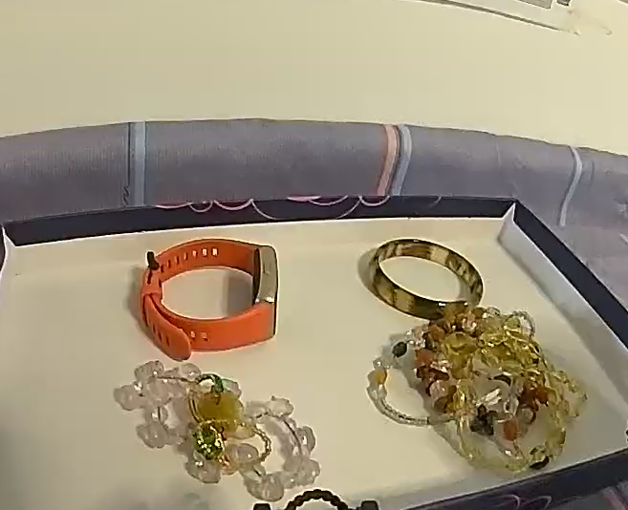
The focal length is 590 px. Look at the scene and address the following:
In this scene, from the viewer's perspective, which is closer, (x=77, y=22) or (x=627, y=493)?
(x=627, y=493)

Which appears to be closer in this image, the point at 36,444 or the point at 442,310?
the point at 36,444

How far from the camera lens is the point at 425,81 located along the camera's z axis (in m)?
0.398

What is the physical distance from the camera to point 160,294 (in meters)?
0.246

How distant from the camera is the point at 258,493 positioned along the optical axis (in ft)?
0.617

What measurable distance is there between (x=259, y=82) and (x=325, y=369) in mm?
201

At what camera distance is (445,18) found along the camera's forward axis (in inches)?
14.83

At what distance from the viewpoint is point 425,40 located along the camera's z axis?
0.381m

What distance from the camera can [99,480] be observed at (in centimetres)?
18.2

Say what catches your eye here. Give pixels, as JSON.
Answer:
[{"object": "amber bangle", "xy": [421, 279]}, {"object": "orange watch", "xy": [210, 308]}, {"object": "clear crystal bracelet", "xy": [215, 427]}]

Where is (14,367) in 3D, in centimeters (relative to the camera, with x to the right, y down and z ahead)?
(-12.4, 4.2, 21.8)

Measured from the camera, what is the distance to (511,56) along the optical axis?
0.406m

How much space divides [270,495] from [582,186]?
15.33 inches

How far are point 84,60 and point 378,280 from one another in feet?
0.703

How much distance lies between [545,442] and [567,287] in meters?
0.118

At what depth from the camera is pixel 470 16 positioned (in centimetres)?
38.1

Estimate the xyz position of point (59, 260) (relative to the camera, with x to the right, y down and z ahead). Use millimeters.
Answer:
(-125, -1, 272)
